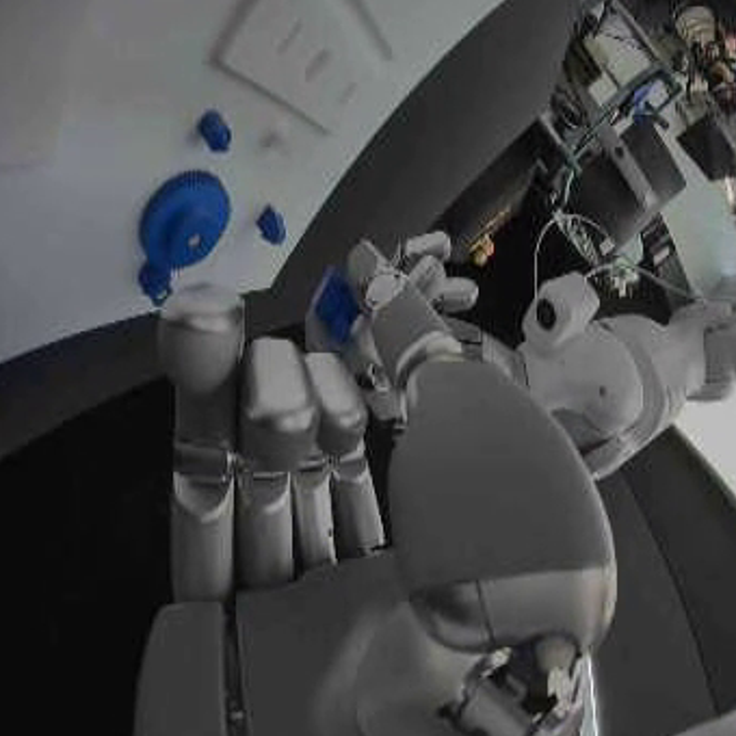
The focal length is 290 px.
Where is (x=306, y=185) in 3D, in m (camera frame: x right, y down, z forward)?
(-0.055, -0.129, 0.238)

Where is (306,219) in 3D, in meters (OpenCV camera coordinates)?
(-0.063, -0.121, 0.282)

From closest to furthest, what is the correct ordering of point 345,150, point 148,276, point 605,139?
point 148,276 → point 345,150 → point 605,139

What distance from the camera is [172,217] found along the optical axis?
14.1 cm

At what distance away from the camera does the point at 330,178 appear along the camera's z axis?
25.3 cm

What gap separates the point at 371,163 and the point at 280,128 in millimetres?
149

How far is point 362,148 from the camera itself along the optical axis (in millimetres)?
247

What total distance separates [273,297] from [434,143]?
270 millimetres

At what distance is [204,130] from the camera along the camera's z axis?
0.124 meters

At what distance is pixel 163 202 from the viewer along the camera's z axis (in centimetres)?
13.2

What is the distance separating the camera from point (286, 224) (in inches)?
10.34

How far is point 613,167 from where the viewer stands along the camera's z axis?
0.834 m

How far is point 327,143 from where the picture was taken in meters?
0.212

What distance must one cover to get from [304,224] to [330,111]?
117 millimetres

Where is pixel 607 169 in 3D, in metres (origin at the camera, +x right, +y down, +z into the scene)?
(0.966, -0.670, 0.853)

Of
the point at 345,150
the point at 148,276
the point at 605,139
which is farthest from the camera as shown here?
the point at 605,139

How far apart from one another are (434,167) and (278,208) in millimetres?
280

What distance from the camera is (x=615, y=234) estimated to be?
2.976ft

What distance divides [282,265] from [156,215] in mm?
188

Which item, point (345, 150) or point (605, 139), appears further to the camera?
point (605, 139)

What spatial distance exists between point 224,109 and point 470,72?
0.264m
